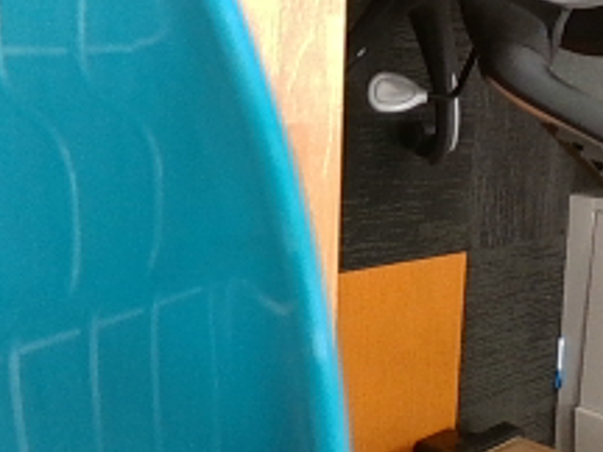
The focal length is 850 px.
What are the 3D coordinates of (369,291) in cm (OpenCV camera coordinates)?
(11.5, 11.1, 144.6)

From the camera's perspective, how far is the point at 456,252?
1.584m

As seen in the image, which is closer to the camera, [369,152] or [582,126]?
[582,126]

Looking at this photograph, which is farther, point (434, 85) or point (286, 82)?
point (434, 85)

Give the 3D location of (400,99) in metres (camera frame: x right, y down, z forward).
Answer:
(0.122, -0.156, 1.054)

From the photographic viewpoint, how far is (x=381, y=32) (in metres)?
1.187

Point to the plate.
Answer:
(32, 249)

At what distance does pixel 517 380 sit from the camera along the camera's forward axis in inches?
70.03

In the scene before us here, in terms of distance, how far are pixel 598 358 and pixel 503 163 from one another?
1.618 ft

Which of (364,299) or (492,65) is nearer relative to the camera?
(492,65)

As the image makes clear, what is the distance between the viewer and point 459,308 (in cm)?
161.3

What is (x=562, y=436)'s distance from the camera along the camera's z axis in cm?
188.6

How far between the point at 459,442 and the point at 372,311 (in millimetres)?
326

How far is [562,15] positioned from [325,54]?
0.490 m

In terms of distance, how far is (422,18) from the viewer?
122.6 cm

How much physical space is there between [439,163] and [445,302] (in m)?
0.312

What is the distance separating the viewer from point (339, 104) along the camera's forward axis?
1.194 ft

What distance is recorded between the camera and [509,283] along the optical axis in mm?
1708
